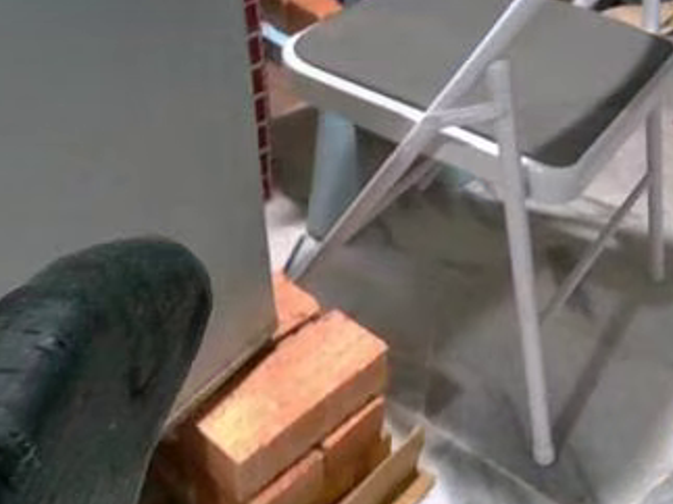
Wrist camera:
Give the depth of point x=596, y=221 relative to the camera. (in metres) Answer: About 1.326 metres
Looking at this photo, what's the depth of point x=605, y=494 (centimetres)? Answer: About 94.1 centimetres
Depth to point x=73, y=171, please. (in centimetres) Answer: About 55.5 centimetres
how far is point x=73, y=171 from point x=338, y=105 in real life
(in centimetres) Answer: About 38.3 centimetres
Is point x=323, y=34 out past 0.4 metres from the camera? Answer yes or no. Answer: Yes
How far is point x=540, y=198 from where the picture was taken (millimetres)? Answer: About 796 millimetres
